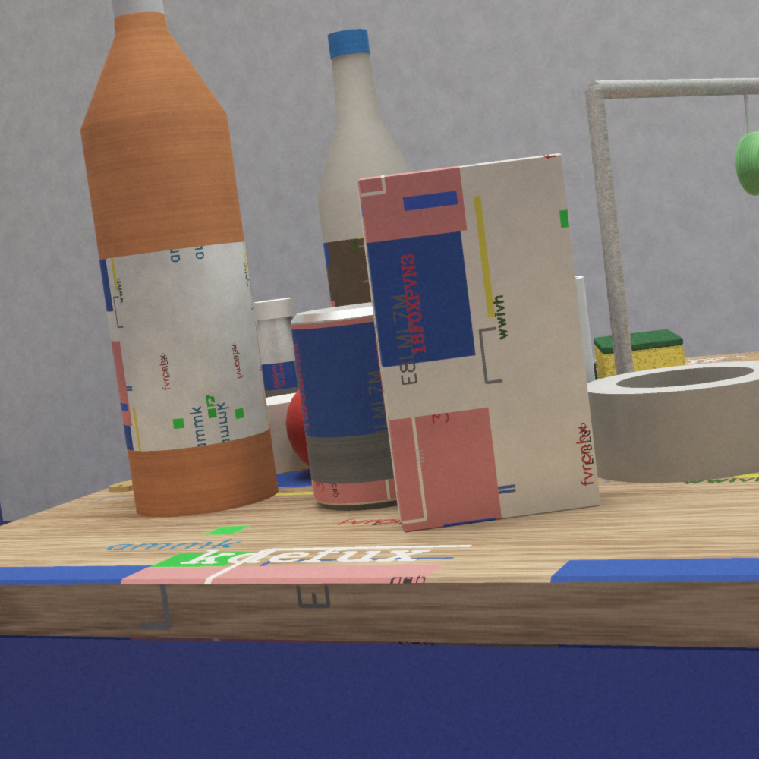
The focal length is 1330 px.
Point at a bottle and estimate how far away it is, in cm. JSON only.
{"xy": [175, 277], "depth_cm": 76.8}
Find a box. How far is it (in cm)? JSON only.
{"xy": [479, 341], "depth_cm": 65.3}
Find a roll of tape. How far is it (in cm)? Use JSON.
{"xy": [677, 423], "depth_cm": 69.4}
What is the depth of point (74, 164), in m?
5.54
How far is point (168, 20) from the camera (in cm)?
513.8
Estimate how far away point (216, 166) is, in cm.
78.1
